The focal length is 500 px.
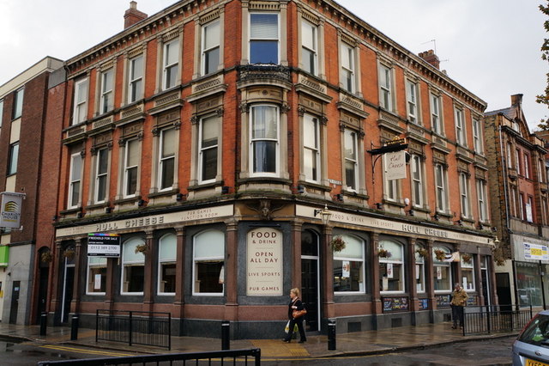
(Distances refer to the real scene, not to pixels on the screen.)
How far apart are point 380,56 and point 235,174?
10600 mm

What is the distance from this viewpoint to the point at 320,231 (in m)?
19.2

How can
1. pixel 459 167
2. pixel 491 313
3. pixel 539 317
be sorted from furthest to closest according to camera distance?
pixel 459 167
pixel 491 313
pixel 539 317

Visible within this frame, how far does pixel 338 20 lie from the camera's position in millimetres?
21953

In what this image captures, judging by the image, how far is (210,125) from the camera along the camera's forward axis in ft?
65.6

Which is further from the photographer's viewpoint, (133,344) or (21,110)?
(21,110)

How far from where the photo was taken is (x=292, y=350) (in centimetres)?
1477

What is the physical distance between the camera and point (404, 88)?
84.8ft

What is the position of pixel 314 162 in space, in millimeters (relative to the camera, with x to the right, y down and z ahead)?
(1559, -788, 19719)

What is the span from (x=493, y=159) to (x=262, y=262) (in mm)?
23023

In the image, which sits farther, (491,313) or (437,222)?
(437,222)

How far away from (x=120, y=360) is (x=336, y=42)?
18.4m

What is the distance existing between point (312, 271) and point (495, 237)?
57.2 feet

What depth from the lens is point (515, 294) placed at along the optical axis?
3222cm

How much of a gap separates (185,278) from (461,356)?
33.6ft

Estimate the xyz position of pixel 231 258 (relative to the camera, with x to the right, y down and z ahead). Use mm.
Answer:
(-1524, 2641, 17750)

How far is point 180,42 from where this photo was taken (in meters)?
21.7

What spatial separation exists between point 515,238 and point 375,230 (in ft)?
54.6

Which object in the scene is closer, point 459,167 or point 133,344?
point 133,344

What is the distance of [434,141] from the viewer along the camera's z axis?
2733cm

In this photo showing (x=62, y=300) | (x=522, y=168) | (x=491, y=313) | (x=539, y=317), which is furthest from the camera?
(x=522, y=168)

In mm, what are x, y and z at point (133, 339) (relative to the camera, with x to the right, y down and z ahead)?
(-4654, 5164, 16641)

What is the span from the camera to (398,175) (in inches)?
848
